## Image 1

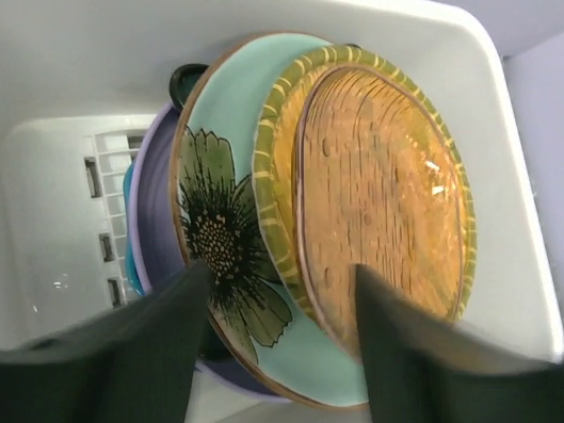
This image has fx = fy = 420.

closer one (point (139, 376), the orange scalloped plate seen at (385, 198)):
point (139, 376)
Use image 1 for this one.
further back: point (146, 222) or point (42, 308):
point (42, 308)
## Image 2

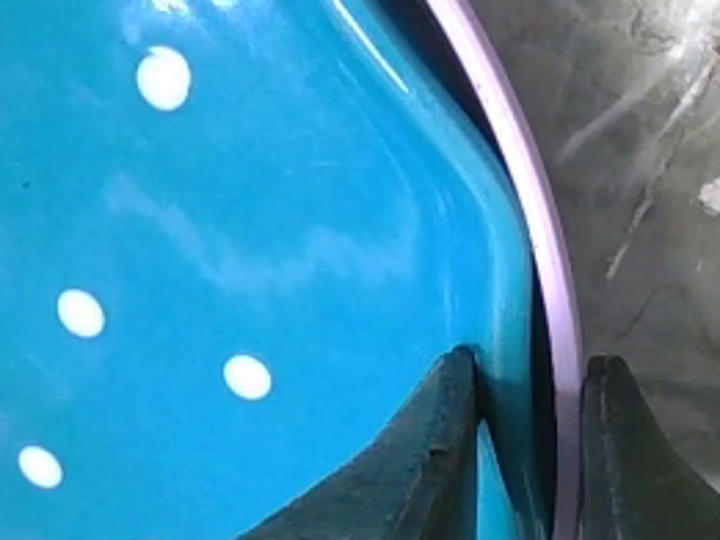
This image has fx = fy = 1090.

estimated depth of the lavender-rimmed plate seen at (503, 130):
5.1 inches
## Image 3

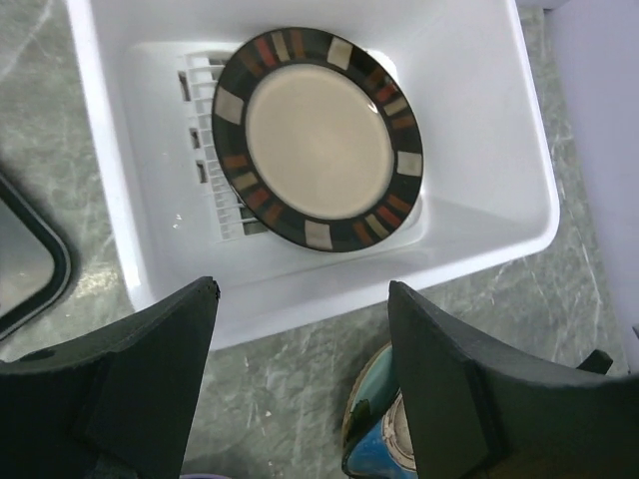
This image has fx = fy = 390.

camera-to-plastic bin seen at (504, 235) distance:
13.9 inches
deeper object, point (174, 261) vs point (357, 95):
point (357, 95)
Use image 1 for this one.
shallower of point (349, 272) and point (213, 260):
point (213, 260)
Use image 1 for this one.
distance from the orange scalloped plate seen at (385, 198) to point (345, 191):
1.4 inches
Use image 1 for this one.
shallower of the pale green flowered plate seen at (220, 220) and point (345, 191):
the pale green flowered plate seen at (220, 220)
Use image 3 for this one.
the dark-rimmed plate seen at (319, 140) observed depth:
15.2 inches
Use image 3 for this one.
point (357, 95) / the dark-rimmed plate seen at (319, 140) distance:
2.8 inches
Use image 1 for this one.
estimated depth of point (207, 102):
7.3 inches
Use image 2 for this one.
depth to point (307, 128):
5.8 inches
